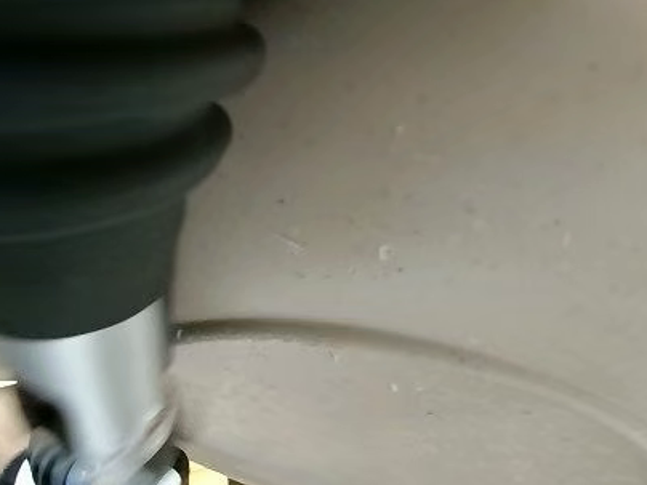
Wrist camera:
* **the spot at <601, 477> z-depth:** 5.3 inches
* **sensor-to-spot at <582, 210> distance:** 3.0 inches
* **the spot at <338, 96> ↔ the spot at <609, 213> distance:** 1.7 inches
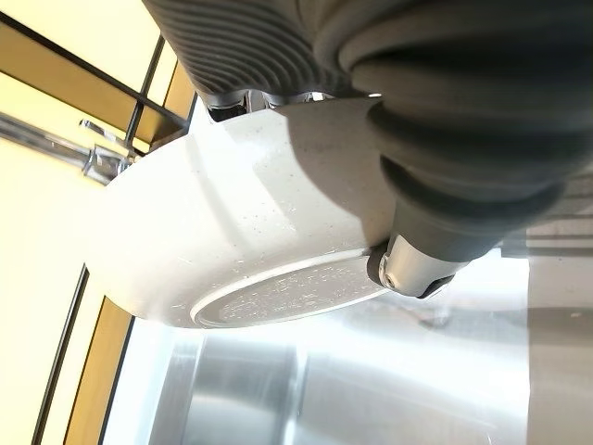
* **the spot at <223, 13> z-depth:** 2.6 inches
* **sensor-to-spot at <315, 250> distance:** 4.1 inches
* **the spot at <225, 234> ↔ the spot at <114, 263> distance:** 2.1 inches
